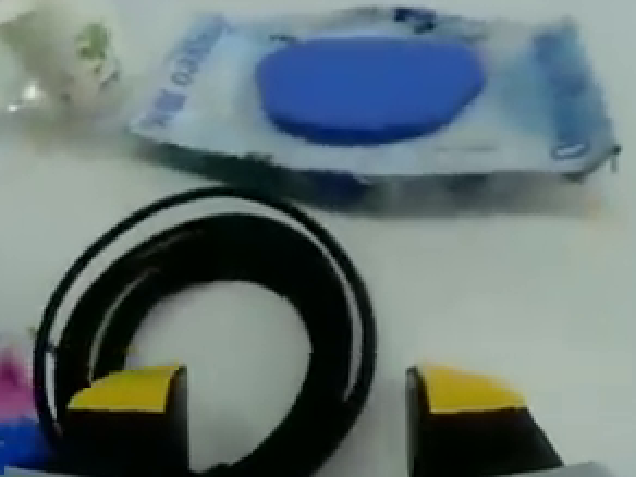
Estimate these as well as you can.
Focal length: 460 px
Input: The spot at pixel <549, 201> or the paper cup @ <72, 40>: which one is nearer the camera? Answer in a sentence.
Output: Of the spot at pixel <549, 201> and the paper cup @ <72, 40>, nearest the camera position is the spot at pixel <549, 201>.
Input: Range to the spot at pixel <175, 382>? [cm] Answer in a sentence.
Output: From the lens, the spot at pixel <175, 382> is about 9.8 cm away.
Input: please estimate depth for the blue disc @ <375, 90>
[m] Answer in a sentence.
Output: In this image, the depth of the blue disc @ <375, 90> is roughly 0.189 m.
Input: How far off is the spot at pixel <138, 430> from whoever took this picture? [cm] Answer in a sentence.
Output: Relative to the camera, the spot at pixel <138, 430> sits at a depth of 7.9 cm.
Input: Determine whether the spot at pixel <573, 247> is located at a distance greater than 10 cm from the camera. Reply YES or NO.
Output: YES.
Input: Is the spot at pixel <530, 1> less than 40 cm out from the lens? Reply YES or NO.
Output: YES.
